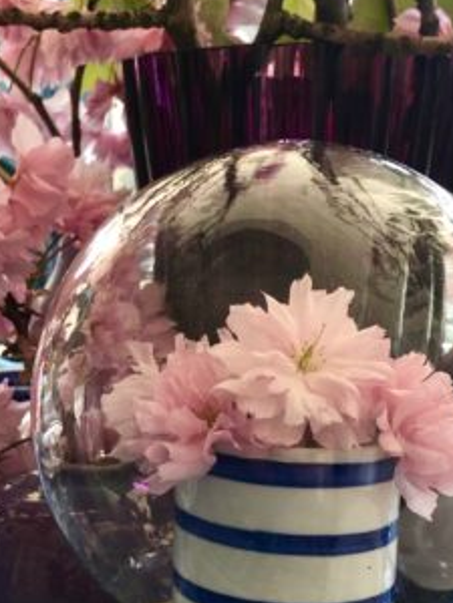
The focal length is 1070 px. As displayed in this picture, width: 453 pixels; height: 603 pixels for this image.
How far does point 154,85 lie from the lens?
16.9 inches

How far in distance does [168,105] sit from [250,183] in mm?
51

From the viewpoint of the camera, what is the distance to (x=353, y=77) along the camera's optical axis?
42 cm

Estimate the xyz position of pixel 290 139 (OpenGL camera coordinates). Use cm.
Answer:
(2, 6, -43)

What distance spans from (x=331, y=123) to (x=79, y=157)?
0.12m

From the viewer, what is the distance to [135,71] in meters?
0.43

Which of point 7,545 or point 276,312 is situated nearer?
point 276,312

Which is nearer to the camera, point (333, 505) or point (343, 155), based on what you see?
point (333, 505)

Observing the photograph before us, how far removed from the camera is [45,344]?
432 mm

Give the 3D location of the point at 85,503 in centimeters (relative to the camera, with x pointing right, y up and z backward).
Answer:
(-6, -8, -42)

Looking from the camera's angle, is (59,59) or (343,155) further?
(59,59)

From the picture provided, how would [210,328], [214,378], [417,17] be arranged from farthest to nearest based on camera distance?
1. [417,17]
2. [210,328]
3. [214,378]

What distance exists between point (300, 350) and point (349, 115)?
5.6 inches

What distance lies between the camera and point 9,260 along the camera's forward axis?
40 centimetres

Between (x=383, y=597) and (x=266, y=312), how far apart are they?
0.35 ft

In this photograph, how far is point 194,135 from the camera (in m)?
0.43

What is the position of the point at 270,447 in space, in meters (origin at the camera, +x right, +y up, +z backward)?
(0.01, -0.04, -0.32)

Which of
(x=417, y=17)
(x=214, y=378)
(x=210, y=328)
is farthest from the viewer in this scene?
(x=417, y=17)

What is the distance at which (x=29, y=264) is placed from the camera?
16.1 inches

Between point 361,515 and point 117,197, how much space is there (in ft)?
0.62

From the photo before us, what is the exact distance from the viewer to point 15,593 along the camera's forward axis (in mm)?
435

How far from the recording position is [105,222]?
448 mm

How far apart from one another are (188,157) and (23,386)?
148 mm
